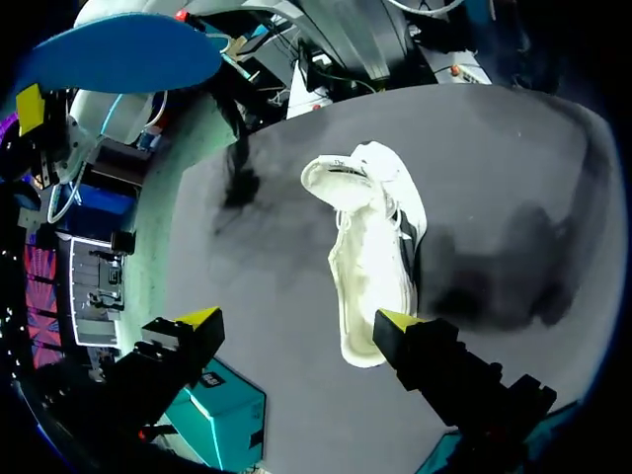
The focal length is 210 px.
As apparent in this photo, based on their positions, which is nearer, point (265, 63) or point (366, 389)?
point (366, 389)

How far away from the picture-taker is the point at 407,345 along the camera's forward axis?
0.07 metres

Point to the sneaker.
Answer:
(380,247)

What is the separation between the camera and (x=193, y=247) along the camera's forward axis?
0.58 metres

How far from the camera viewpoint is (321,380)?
29.4cm

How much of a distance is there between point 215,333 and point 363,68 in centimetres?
78.5

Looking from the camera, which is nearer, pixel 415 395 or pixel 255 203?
pixel 415 395

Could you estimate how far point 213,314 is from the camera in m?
0.09

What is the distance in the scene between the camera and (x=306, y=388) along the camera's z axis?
0.30 meters

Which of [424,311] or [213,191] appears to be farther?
[213,191]

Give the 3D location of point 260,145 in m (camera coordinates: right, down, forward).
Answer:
(-0.121, -0.227, 0.480)

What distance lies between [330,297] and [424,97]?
39.4 centimetres

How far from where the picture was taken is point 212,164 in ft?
1.98

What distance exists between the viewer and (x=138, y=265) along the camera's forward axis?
3.41 metres

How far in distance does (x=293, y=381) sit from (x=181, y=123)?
5013mm

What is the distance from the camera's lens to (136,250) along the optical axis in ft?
11.88

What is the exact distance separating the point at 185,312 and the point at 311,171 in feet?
2.12

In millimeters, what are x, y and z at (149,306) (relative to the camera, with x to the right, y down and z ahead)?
(-2838, 1254, 2779)
